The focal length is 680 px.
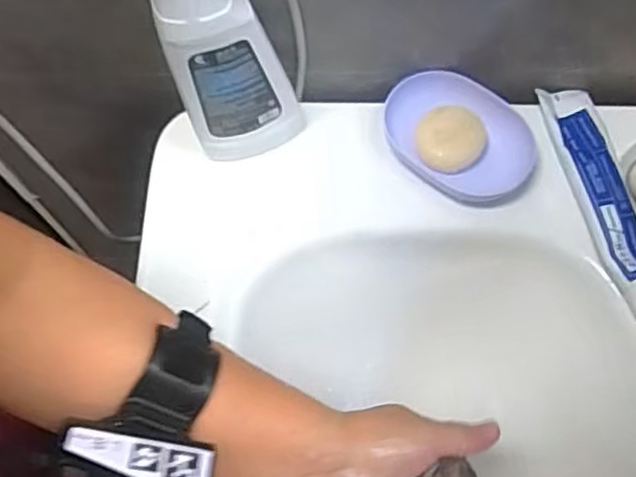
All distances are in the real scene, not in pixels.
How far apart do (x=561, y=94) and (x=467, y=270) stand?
0.603 ft

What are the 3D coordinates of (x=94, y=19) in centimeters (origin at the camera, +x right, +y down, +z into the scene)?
(-16.6, -16.5, 52.3)

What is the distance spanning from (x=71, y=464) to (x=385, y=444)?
165 mm

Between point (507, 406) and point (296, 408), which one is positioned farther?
point (507, 406)

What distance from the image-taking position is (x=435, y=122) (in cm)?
55.1

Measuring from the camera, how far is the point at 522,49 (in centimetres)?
54.5

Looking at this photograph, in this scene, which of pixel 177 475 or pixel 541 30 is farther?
pixel 541 30

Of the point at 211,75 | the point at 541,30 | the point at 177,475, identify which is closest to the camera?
the point at 177,475

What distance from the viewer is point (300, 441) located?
14.40 inches

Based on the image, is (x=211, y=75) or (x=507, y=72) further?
(x=507, y=72)

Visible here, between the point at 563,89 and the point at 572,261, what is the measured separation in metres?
0.16

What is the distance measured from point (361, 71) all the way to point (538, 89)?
6.15 inches

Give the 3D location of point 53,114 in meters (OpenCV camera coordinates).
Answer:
(-0.239, -0.113, 0.637)

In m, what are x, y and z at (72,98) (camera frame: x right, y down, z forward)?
(-0.216, -0.124, 0.618)

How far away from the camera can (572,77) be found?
0.57 meters

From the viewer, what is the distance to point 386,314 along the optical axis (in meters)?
0.56

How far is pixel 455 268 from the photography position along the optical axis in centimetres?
54.8

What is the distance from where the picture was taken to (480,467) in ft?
1.88

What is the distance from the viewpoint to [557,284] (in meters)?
0.53

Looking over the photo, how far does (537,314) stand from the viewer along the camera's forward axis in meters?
0.53

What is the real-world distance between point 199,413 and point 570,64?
41.9 centimetres

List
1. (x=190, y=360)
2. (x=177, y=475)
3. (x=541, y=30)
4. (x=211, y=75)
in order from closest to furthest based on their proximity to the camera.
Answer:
1. (x=177, y=475)
2. (x=190, y=360)
3. (x=211, y=75)
4. (x=541, y=30)

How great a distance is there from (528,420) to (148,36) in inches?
17.06
